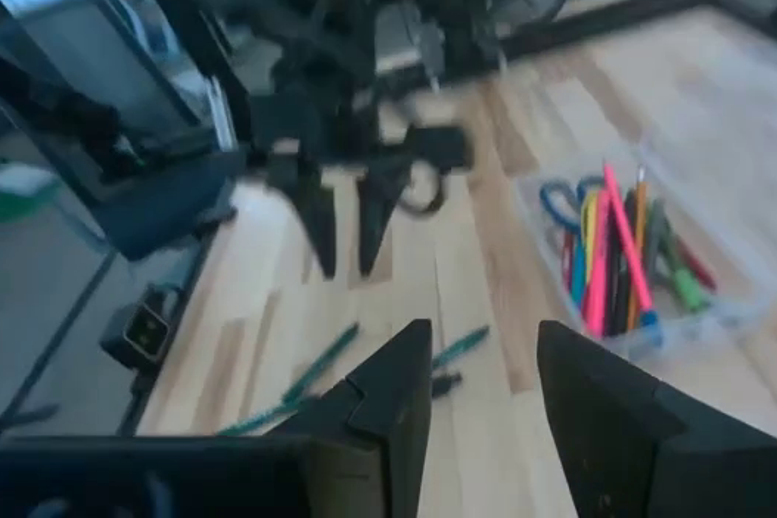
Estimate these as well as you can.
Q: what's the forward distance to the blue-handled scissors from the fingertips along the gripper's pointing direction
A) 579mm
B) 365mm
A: B
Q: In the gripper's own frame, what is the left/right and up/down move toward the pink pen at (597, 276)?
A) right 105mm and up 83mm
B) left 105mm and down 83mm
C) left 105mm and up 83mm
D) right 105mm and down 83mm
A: D
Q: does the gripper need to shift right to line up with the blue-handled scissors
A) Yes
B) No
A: A
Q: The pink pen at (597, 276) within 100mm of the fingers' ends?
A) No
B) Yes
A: A
